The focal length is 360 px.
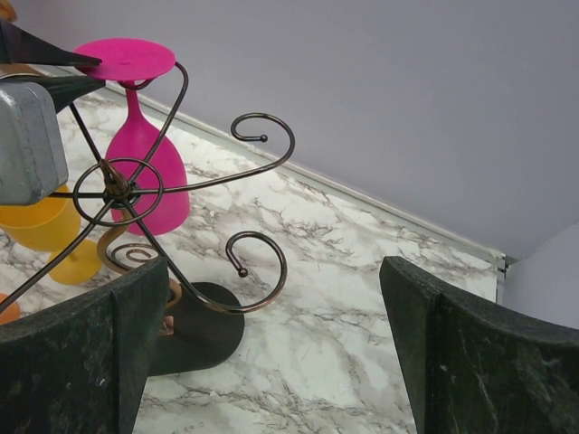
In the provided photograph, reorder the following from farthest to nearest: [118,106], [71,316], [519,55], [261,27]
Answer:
[118,106], [261,27], [519,55], [71,316]

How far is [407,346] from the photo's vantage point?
0.388 feet

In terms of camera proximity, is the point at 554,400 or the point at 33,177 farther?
the point at 33,177

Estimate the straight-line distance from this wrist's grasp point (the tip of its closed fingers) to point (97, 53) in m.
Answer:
0.24

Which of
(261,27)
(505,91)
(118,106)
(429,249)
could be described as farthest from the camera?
(118,106)

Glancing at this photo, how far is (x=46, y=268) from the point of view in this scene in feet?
0.65

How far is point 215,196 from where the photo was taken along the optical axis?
0.63m

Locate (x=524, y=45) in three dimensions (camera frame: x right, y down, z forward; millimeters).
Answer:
(278, -206, 419)

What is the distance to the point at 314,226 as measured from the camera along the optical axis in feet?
2.08

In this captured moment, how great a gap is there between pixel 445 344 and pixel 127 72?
279 millimetres

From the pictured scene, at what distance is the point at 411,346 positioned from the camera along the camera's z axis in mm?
115

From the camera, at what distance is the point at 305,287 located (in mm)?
569

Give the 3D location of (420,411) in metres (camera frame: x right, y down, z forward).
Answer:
(0.040, 0.060, 0.109)

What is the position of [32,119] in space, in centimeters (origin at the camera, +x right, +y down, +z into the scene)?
(-9.0, -3.4, 12.2)

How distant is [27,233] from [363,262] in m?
0.47

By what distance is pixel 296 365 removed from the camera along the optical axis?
0.50m

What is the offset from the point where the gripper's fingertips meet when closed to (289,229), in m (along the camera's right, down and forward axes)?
(0.005, 0.000, 0.474)

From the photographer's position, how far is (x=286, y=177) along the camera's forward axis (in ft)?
2.25

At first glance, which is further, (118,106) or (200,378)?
(118,106)

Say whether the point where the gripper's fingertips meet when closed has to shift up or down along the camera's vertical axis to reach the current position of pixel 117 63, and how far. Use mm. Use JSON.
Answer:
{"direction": "up", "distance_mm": 138}

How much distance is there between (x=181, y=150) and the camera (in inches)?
26.54

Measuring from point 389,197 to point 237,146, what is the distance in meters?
0.32

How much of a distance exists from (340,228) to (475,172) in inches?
9.43

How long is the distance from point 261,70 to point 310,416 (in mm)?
524

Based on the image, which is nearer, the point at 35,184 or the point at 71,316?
the point at 71,316

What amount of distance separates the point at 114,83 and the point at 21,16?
0.683 feet

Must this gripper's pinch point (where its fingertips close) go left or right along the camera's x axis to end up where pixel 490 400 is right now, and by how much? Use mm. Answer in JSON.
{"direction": "right", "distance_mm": 47}
